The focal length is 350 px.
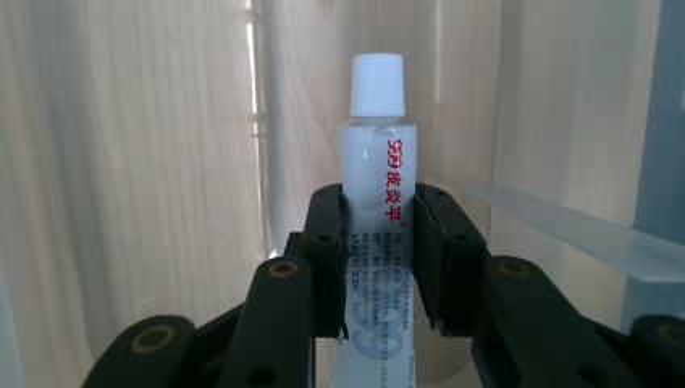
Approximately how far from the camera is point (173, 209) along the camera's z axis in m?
0.148

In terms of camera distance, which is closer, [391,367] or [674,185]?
[391,367]

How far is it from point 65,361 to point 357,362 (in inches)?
5.77

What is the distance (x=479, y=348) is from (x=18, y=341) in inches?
7.61

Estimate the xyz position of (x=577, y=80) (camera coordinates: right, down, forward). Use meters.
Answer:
(0.097, -0.047, 0.144)

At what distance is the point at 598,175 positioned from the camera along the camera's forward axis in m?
0.152

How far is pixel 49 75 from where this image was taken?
0.135m

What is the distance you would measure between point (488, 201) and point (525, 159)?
2.4 centimetres

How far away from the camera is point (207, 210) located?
5.85 inches

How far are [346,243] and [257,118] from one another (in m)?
0.072

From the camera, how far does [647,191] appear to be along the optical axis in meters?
0.155

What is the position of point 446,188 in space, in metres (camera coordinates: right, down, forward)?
(0.045, -0.003, 0.151)

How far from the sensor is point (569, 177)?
15.2 centimetres

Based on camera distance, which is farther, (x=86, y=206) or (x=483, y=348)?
(x=86, y=206)

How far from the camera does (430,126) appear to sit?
14.5cm

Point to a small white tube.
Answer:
(380,201)

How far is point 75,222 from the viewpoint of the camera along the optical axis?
0.147 meters

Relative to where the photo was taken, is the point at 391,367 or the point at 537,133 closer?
the point at 391,367
